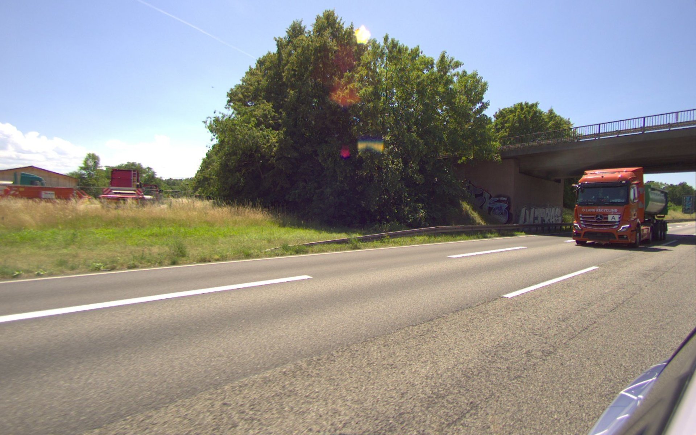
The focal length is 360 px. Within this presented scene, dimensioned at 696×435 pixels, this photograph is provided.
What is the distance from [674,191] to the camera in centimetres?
2331

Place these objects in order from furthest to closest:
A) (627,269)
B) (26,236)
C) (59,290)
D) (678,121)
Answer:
(678,121) > (26,236) > (627,269) > (59,290)

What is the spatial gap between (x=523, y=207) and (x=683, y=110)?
465 inches

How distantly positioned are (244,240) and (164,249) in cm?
483

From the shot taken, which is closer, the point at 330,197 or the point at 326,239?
the point at 326,239

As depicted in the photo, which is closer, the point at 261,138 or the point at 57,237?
the point at 57,237

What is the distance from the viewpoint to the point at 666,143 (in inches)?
898

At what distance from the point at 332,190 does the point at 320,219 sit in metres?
2.20

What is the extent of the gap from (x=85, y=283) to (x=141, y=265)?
7.45 feet

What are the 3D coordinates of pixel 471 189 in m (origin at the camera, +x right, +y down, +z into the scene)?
(11.95, -2.12, 33.44)

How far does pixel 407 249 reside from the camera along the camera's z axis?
46.2ft

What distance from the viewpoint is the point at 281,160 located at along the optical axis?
83.4 ft

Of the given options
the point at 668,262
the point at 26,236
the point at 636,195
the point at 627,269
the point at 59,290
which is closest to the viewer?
the point at 59,290

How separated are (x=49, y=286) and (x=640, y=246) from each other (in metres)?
21.3

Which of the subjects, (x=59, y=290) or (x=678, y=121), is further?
(x=678, y=121)

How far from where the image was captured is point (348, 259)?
36.1 ft

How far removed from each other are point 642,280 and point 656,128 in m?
19.4

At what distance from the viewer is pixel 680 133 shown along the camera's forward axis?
20854mm

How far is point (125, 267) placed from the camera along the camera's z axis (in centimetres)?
928

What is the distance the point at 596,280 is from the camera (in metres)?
8.06

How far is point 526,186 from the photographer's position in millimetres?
31142

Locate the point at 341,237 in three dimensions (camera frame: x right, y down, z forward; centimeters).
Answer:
(-10, 116, 1818)

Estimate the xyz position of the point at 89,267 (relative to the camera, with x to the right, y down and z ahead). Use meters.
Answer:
(-6.19, 1.28, 8.78)
